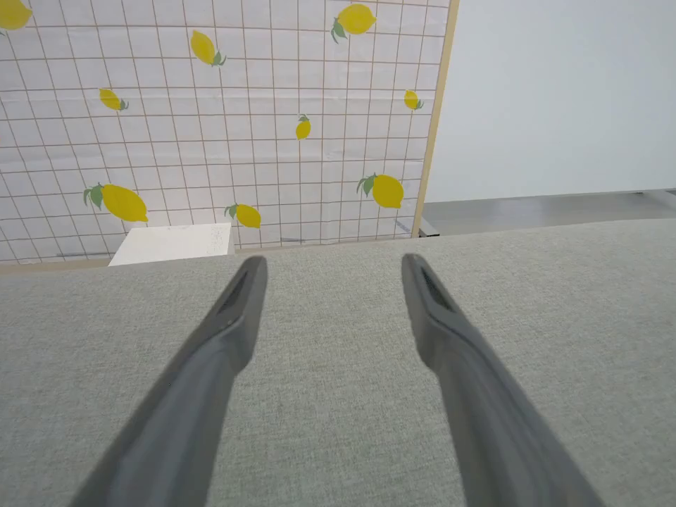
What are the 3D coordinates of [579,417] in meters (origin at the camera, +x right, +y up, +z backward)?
(0.117, -0.080, -0.169)

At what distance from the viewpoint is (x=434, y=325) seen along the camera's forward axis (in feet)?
0.268

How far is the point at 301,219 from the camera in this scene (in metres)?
0.831

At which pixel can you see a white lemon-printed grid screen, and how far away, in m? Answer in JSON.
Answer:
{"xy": [155, 127], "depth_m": 0.643}

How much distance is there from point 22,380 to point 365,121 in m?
0.705

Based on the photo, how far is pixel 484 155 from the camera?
1034mm

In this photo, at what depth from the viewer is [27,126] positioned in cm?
58.7

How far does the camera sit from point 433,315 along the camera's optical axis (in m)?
0.083

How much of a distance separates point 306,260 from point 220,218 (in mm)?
559

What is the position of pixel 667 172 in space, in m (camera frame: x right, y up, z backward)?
(1.226, 0.302, -1.255)

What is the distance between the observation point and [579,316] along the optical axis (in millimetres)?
235

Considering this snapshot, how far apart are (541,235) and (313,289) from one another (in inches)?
9.97

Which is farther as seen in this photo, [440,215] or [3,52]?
[440,215]

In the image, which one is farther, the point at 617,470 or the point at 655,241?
the point at 655,241

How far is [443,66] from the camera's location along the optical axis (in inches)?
27.92

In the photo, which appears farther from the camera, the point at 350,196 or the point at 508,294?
the point at 350,196

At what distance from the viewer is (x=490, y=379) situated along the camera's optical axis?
6.8 centimetres

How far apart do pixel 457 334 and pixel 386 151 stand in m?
0.755
